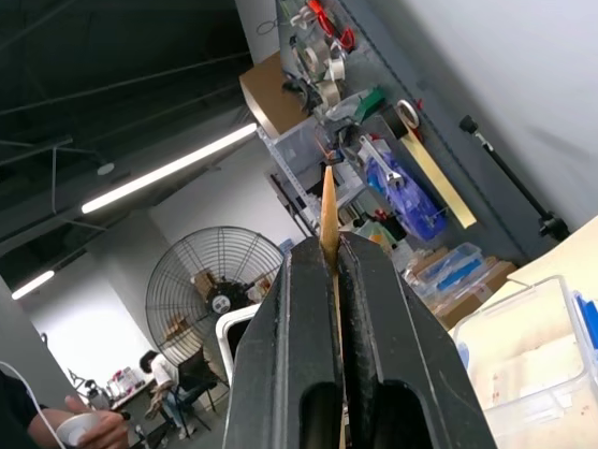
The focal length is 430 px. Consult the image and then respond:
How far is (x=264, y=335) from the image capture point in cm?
6.5

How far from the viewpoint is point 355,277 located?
3.02 inches

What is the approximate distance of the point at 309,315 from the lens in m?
0.07

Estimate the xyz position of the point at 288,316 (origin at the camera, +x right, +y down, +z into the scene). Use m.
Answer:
(-0.002, 0.014, 0.066)

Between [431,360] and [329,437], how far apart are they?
0.02m

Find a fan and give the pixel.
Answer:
[212,278]

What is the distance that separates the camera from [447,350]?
6.4 cm

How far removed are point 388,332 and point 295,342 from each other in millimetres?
14

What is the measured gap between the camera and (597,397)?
30.5cm

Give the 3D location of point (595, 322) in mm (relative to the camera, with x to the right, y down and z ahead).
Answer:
(257, 85, 362)

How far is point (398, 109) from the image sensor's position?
4.193 ft

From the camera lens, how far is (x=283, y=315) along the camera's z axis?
0.07m

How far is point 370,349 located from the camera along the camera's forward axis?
0.06 meters
